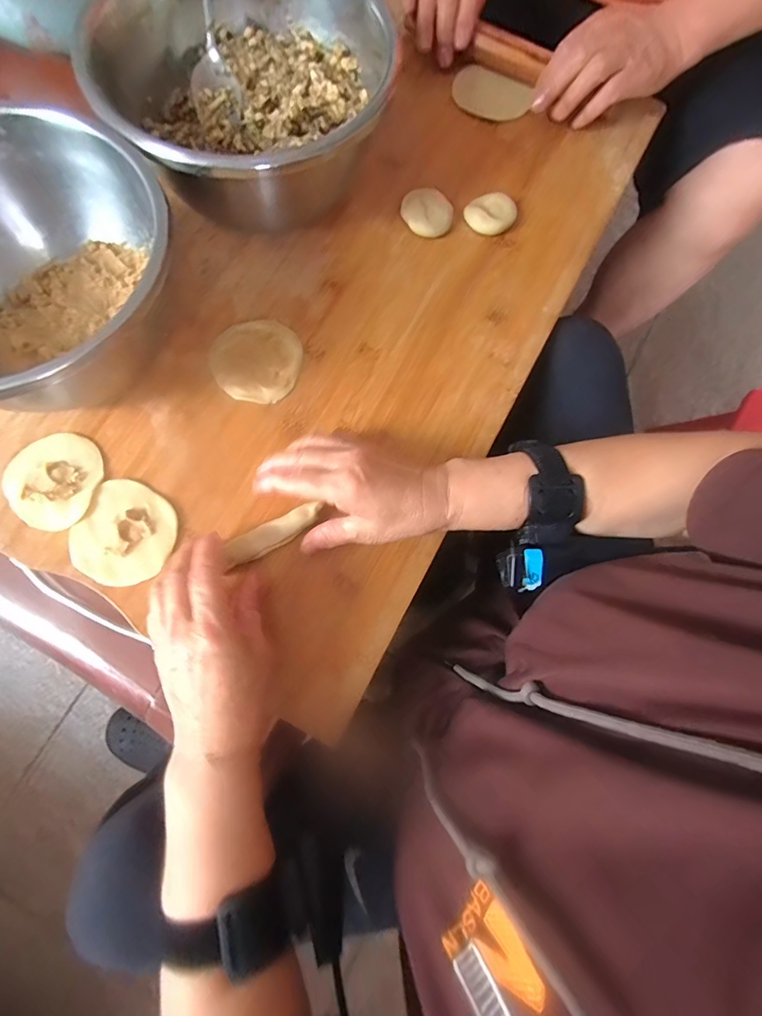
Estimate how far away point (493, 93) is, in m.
0.468
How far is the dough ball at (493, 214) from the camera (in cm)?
43.0
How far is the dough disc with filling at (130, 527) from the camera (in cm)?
34.6
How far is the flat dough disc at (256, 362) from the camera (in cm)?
38.6
